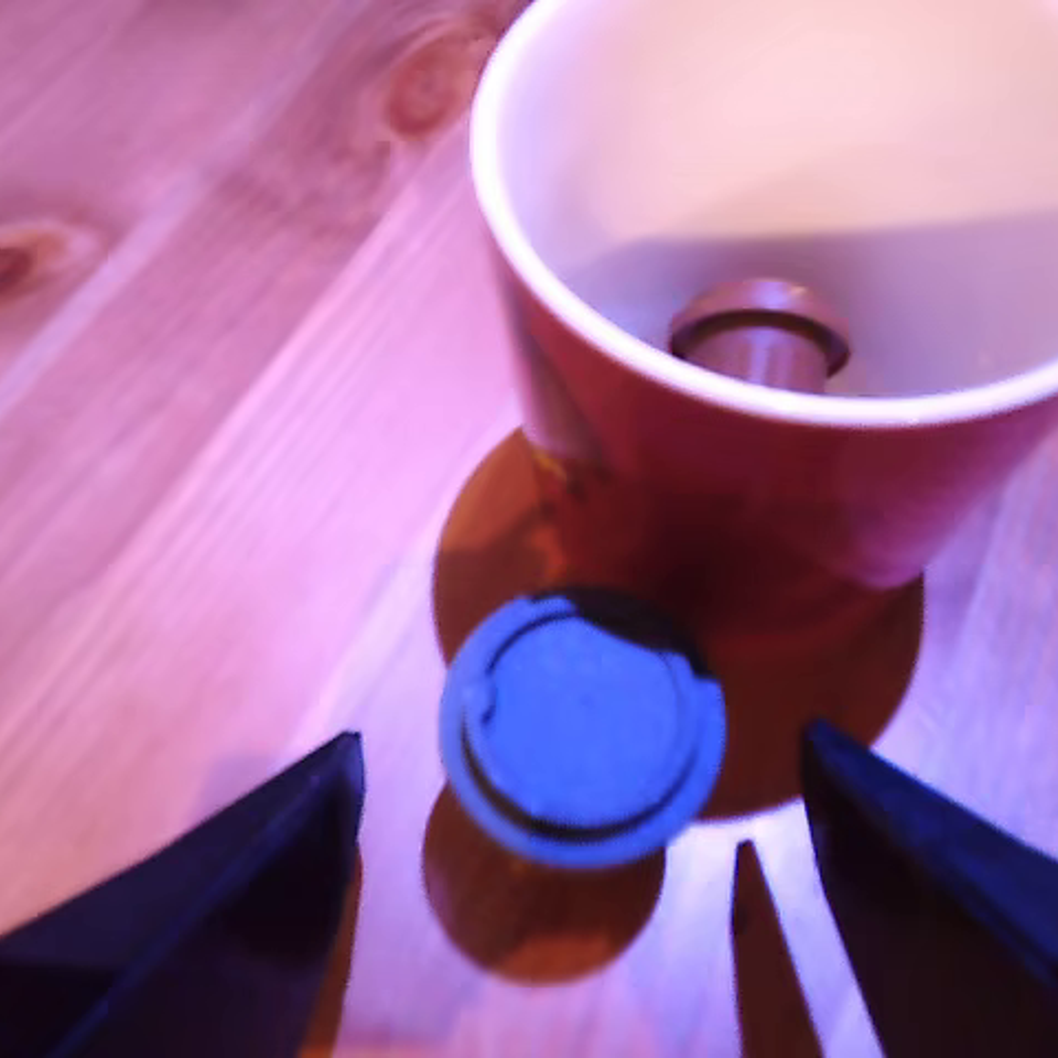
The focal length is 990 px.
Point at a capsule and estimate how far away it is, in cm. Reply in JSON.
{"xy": [580, 724], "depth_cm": 12.4}
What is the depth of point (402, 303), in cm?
20.5
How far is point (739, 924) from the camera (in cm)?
14.9
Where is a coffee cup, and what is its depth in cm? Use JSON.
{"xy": [829, 265], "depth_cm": 17.2}
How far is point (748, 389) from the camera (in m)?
0.10
